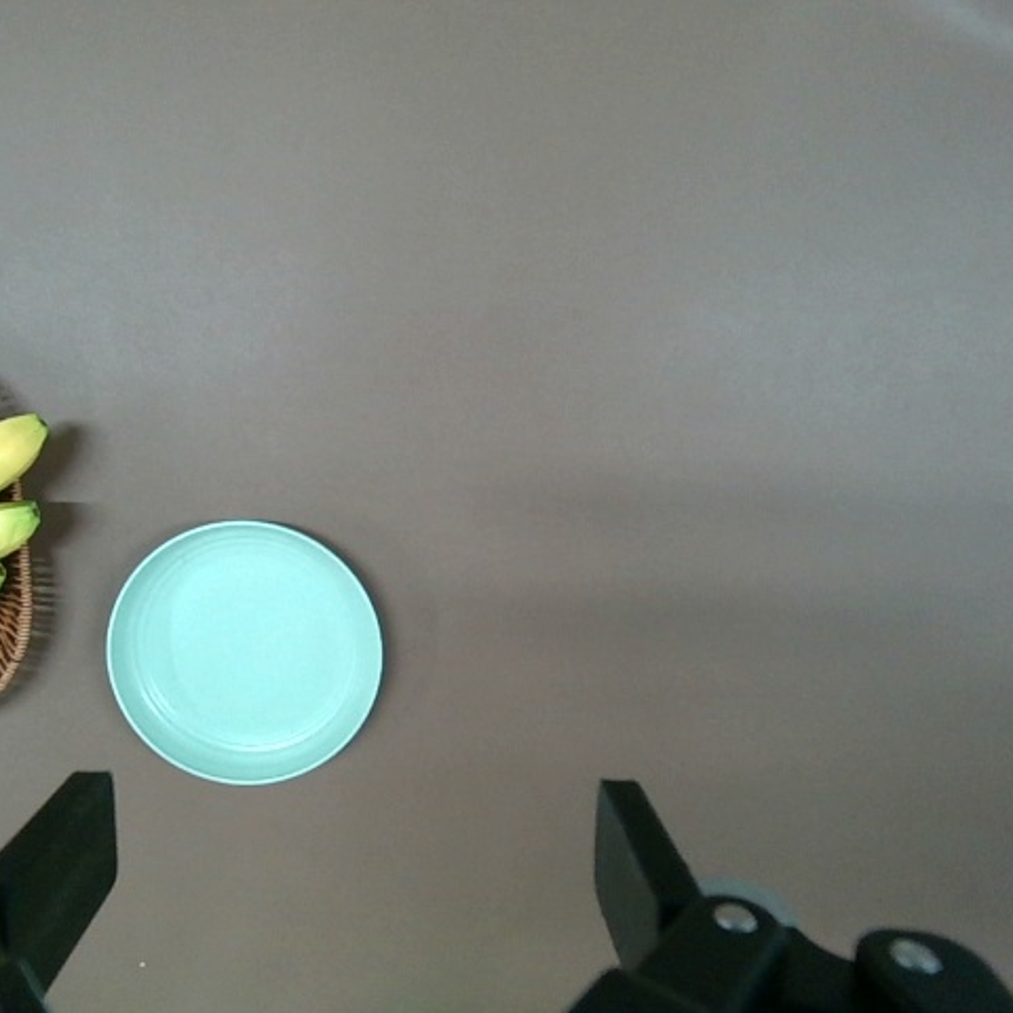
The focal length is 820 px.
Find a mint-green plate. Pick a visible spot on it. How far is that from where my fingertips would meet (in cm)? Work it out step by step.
Where the fingertips would meet: at (358, 825), depth ≈ 16.4 cm
Mint-green plate: at (245, 648), depth ≈ 61.1 cm
Ahead = object depth - fingertip depth = 61.1 - 16.4 = 44.7 cm
Right of the fingertips ≈ -11.2 cm
Down from the fingertips ≈ 3.7 cm
Distance = √(ahead² + right² + down²) = √(44.7² + (-11.2)² + 3.7²) = 46.2 cm
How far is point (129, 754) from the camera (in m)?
0.63
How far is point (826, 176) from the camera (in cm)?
57.8
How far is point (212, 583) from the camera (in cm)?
60.3
